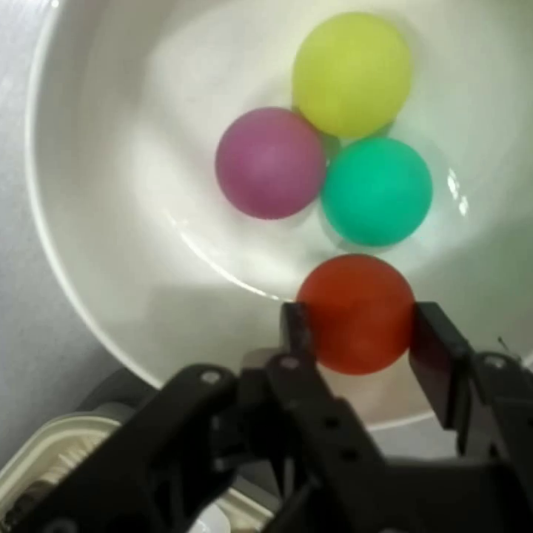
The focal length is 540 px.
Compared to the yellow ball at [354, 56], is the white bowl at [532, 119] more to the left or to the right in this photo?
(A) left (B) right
B
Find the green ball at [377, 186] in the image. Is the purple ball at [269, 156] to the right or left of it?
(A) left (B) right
A
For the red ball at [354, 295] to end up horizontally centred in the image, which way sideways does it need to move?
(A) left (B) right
A
